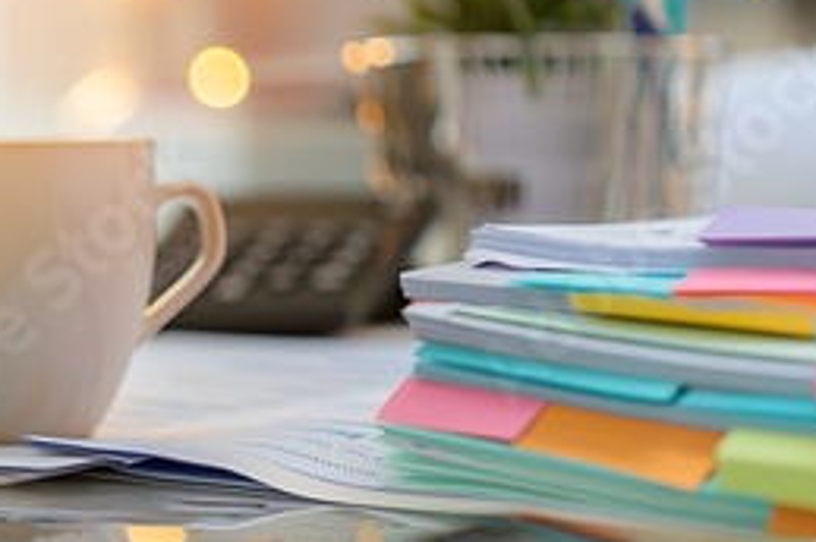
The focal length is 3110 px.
- I want to know how far the pink sticky note at (461, 411) is from the camera.
A: 50.5 inches
B: 18.1 inches
C: 35.9 inches
D: 25.5 inches
- C
- Guess the length of the pen holder.
A: 5.8 inches
B: 2.8 inches
- A
- Which one is more in the foreground, the yellow sticky note at (710, 313) or the pen holder?
A: the pen holder
B: the yellow sticky note
- B
